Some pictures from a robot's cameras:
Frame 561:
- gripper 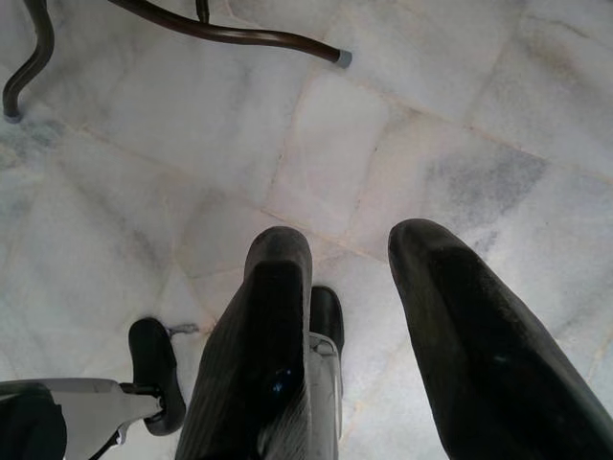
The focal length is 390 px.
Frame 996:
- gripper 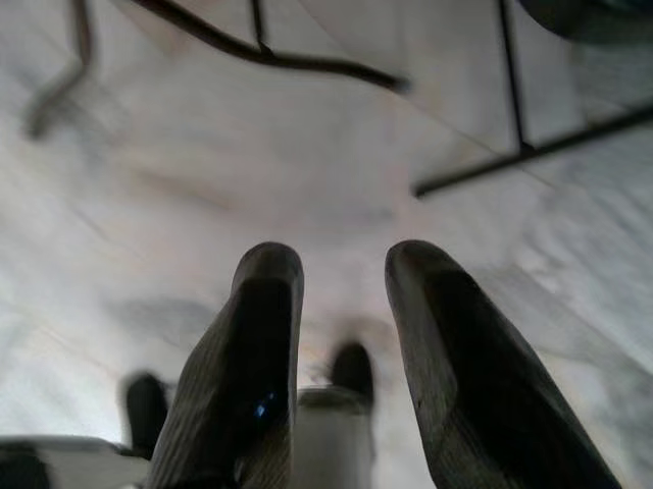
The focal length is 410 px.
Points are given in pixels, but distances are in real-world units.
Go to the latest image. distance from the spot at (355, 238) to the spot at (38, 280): 0.554m.
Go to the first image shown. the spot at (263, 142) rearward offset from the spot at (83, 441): 0.268m.
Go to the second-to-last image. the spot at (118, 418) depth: 0.474m.
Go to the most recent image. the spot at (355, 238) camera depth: 0.661m.
